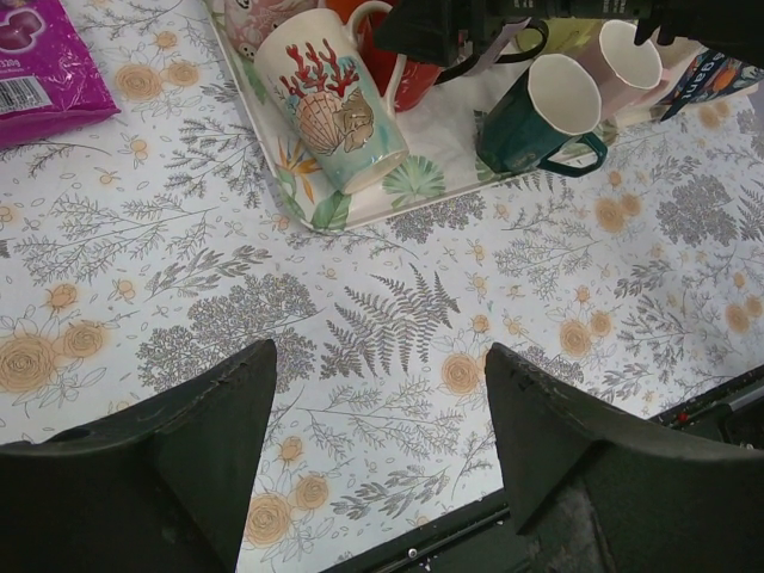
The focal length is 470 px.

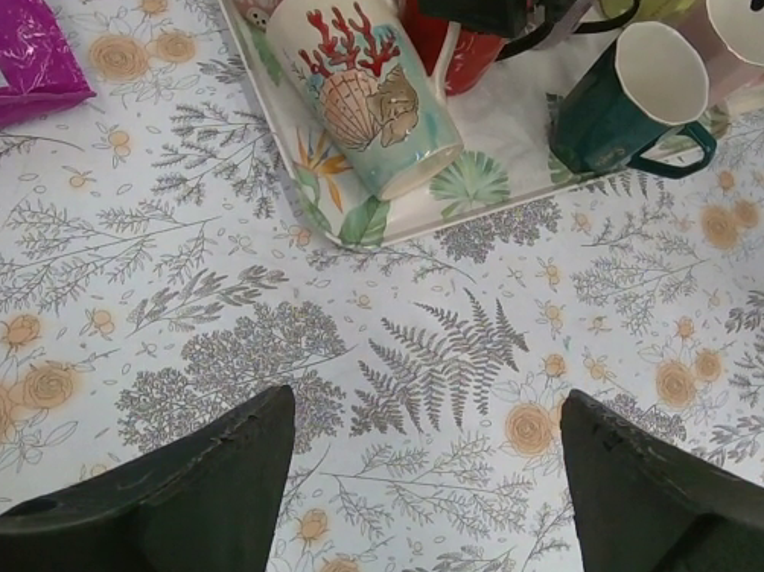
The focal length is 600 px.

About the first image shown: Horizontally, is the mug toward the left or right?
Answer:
right
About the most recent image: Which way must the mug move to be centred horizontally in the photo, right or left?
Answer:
left
